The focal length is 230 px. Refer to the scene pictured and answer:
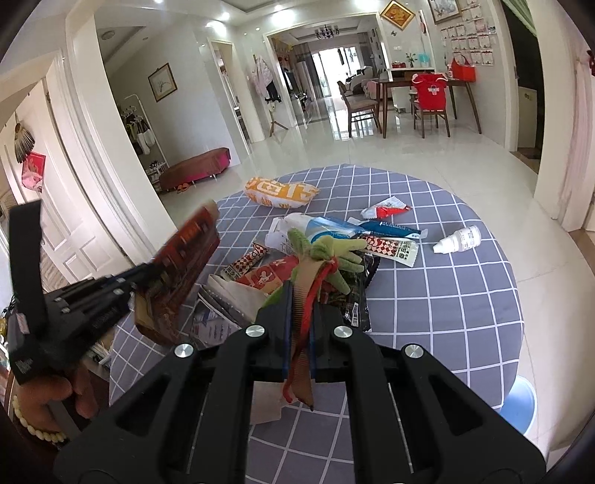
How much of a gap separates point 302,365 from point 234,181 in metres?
2.726

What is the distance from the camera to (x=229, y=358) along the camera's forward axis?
2.44 inches

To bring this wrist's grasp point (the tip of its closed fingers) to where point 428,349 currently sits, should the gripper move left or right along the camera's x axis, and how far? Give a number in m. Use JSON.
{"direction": "right", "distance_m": 0.107}

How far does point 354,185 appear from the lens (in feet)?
1.298

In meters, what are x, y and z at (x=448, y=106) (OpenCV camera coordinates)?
(2.385, -1.970, 2.701)

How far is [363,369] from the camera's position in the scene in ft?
0.187

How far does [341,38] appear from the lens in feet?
12.812

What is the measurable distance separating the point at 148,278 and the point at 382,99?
298.9 centimetres

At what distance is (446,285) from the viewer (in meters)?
0.192

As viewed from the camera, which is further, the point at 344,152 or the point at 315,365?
the point at 344,152

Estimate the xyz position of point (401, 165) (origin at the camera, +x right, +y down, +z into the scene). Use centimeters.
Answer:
(92.7, -58.9, 189.6)

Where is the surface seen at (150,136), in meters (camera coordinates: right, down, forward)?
(-2.328, -1.459, 2.832)

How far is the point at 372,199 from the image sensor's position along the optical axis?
0.347 meters

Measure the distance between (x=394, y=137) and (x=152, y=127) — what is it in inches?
139.29

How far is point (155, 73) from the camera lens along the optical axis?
2.263 metres

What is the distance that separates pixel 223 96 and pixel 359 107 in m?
1.858

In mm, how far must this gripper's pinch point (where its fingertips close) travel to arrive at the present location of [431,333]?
129

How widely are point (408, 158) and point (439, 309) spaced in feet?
7.134

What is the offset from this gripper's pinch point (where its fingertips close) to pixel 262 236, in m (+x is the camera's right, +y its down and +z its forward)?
(-0.057, -0.026, 0.217)

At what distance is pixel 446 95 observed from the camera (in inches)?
102.40

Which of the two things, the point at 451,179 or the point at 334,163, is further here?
the point at 334,163

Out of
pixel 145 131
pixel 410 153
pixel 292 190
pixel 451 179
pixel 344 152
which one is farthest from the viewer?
pixel 145 131

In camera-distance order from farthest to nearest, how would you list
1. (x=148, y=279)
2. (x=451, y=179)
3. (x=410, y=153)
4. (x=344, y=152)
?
1. (x=344, y=152)
2. (x=410, y=153)
3. (x=451, y=179)
4. (x=148, y=279)

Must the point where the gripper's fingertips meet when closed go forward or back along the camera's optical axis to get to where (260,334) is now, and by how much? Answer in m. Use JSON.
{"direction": "back", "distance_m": 0.054}

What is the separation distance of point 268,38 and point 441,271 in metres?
4.703

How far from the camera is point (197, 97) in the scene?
8.349ft

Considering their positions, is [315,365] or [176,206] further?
[176,206]
